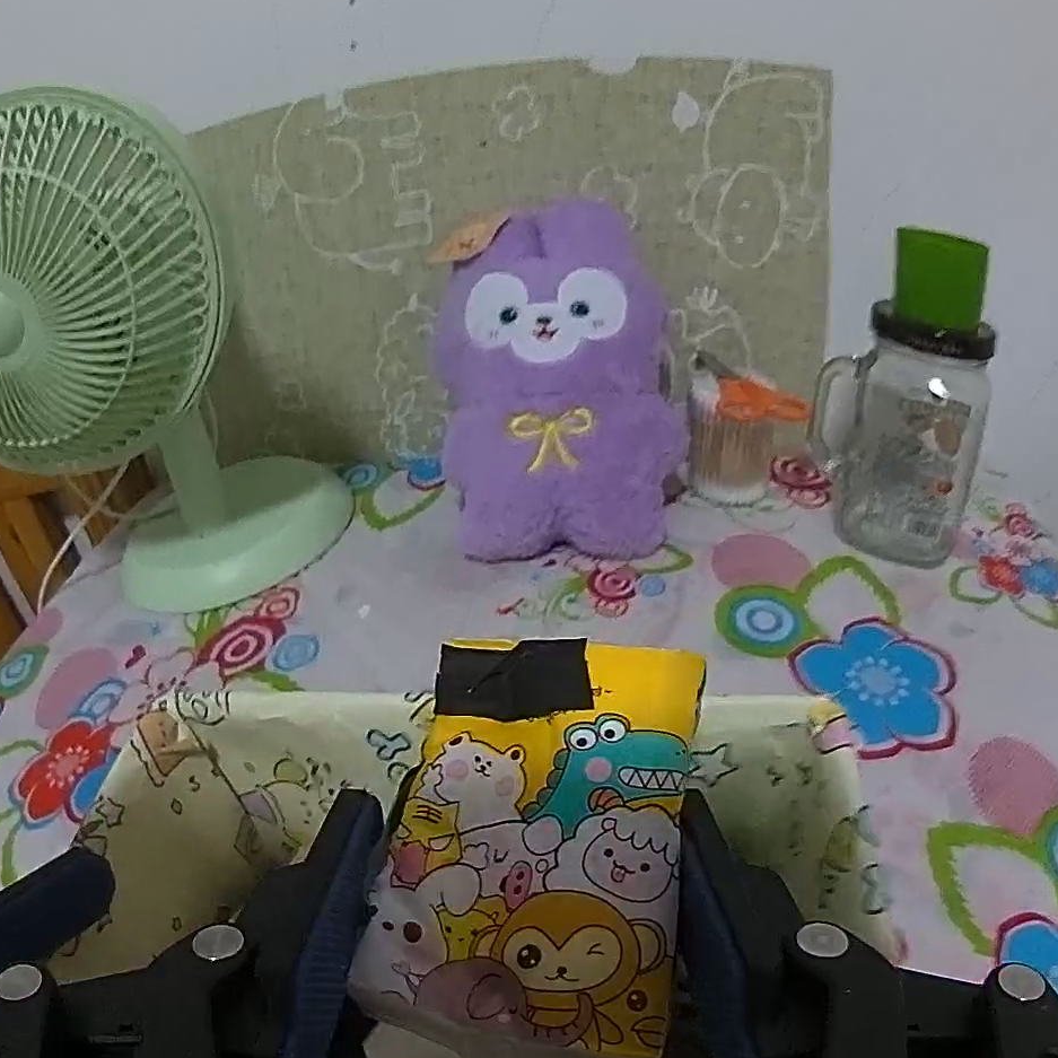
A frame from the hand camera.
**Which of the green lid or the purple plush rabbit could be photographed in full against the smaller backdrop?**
the green lid

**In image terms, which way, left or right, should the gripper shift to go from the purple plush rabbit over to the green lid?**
right

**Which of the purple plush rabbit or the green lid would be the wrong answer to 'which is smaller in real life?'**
the purple plush rabbit

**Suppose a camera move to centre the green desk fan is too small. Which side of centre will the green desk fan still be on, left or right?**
left

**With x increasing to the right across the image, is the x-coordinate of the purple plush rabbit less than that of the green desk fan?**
no

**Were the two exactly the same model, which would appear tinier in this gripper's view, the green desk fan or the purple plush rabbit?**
the purple plush rabbit

